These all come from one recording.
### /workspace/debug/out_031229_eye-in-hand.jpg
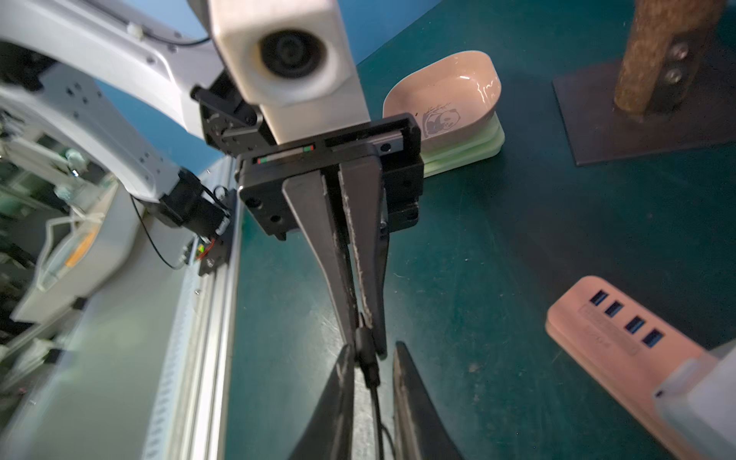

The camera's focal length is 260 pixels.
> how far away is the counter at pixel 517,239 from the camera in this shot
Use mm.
About 264 mm.
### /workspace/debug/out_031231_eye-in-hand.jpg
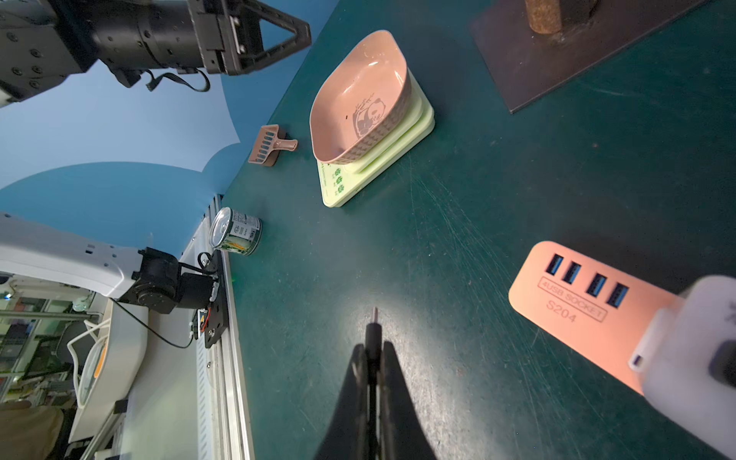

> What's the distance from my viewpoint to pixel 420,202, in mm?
About 283 mm.
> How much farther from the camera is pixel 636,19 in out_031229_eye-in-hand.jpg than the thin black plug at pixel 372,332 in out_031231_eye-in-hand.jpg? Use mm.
126 mm.
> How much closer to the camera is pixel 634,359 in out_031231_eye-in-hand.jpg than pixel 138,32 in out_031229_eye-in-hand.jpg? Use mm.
79 mm.
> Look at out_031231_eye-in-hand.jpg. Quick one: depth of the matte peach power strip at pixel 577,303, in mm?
About 153 mm.
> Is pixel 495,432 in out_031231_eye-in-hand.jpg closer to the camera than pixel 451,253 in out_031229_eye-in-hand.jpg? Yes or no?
Yes.
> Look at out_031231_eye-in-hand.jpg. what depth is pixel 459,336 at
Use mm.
About 217 mm.
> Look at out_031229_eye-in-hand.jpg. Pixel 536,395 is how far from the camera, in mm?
About 198 mm.
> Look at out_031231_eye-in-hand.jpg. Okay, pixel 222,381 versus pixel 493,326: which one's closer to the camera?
Pixel 493,326.
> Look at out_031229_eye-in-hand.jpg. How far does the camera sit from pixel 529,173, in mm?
About 295 mm.
